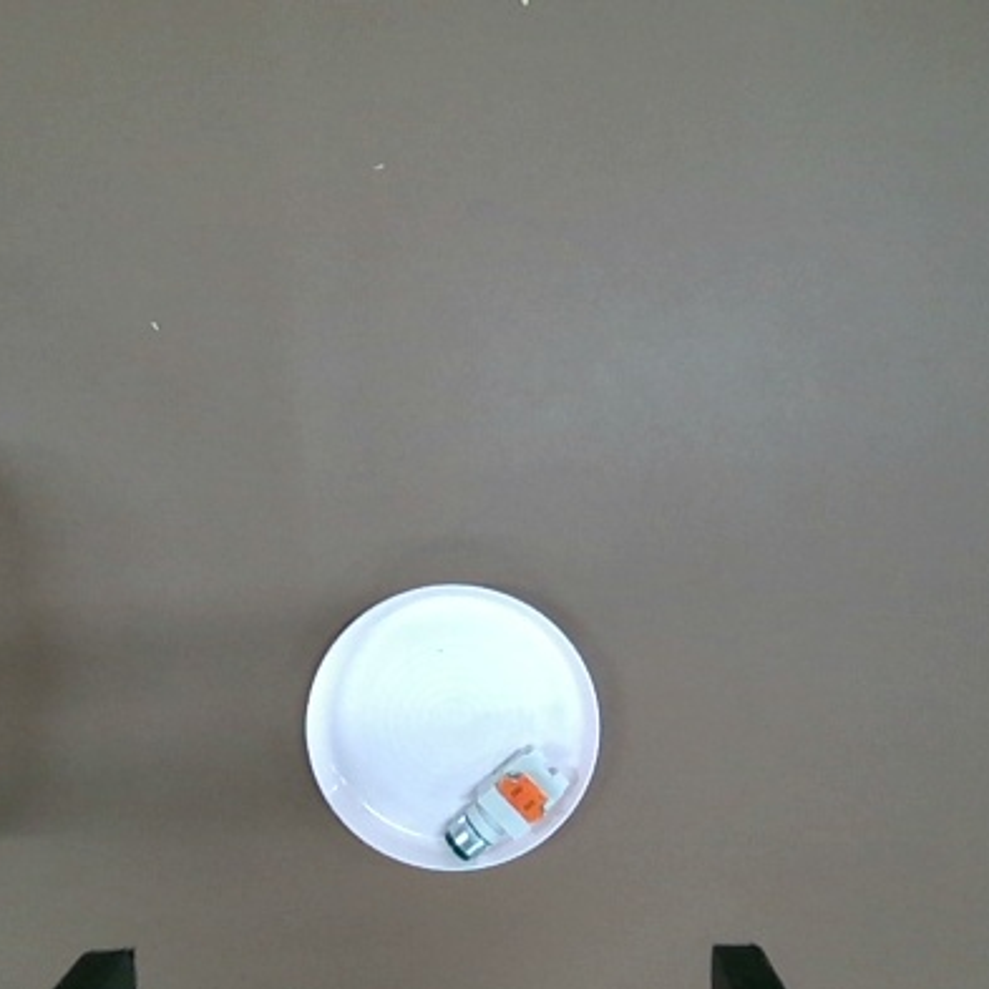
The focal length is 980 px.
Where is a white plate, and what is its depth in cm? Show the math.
Location: (451, 678)
Opposite edges: (308, 727), (597, 727)
Size in pixels = 597 - 308 = 289 px
Actual size ~ 18.3 cm
Depth = focal length * actual size / size in pixels = 980 * 18.3 / 289 = 62.1 cm
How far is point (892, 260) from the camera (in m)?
0.59
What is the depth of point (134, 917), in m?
0.65
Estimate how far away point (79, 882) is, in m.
0.65
